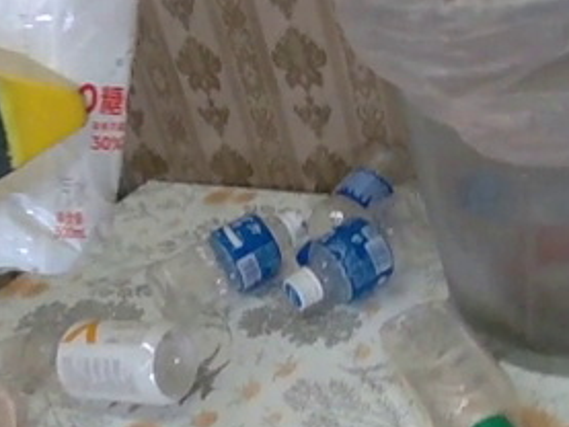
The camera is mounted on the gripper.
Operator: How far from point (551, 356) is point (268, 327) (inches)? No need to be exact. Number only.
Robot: 10
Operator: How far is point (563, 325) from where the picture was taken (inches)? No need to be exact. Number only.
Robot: 22
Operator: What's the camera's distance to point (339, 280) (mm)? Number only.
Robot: 684
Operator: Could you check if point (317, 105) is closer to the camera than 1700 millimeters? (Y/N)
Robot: Y
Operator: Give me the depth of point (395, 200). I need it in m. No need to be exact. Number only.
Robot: 0.78
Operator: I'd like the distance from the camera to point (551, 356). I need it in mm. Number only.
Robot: 567
